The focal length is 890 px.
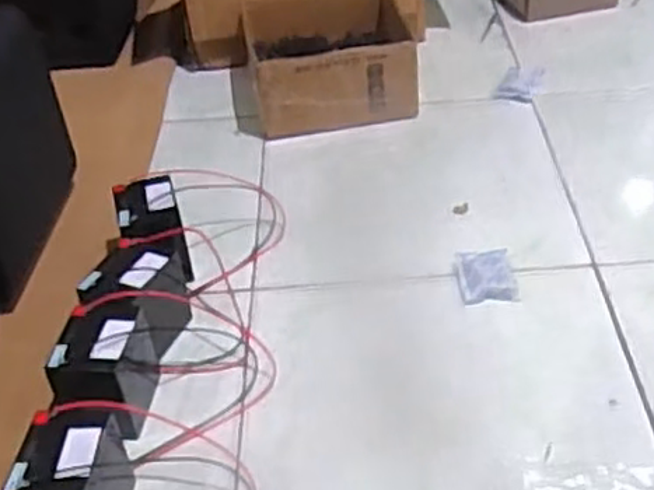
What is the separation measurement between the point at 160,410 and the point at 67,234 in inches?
12.86

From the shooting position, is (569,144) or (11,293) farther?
(569,144)

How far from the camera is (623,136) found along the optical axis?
47.62 inches

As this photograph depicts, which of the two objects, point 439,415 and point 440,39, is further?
point 440,39

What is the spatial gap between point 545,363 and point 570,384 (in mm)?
34

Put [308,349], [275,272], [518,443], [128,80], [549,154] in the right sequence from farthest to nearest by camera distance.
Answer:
[128,80] > [549,154] > [275,272] > [308,349] > [518,443]

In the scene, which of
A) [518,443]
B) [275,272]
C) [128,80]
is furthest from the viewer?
[128,80]

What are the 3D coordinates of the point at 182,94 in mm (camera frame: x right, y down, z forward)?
(-224, -234, 1393)

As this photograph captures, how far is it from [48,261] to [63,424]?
0.35 meters

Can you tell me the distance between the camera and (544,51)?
1.41m

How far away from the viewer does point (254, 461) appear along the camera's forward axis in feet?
2.75

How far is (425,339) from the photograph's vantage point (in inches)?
36.96

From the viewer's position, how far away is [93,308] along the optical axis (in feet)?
2.90

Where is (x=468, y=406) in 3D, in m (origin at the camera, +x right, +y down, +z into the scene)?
(0.139, 0.159, 0.863)

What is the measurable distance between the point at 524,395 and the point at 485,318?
0.361ft

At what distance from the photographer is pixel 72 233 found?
1112 mm

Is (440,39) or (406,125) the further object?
(440,39)

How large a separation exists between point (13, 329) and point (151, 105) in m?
0.50

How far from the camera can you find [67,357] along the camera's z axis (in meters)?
0.84

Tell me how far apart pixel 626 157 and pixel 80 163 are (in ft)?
2.43

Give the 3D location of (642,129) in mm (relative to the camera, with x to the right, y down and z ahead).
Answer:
(436, -160, 1216)

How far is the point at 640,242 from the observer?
1046 mm

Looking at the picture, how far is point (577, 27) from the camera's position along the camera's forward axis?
1460 millimetres
